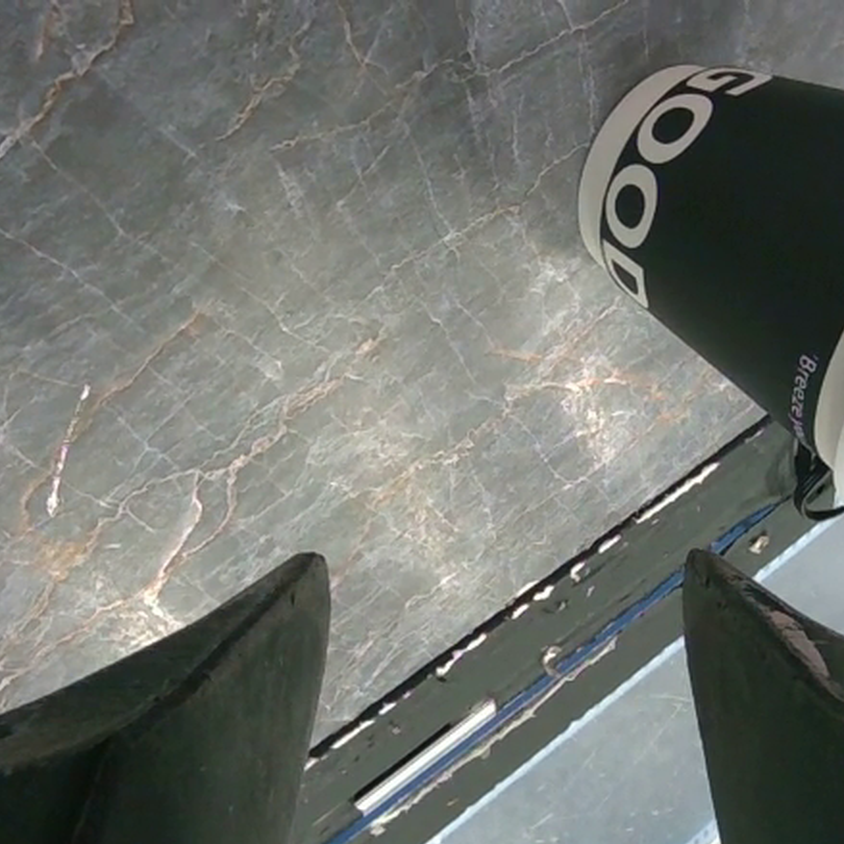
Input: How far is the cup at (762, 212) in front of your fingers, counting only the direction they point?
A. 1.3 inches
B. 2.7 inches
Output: B.
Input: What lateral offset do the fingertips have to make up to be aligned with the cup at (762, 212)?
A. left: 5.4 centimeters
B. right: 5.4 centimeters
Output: B.
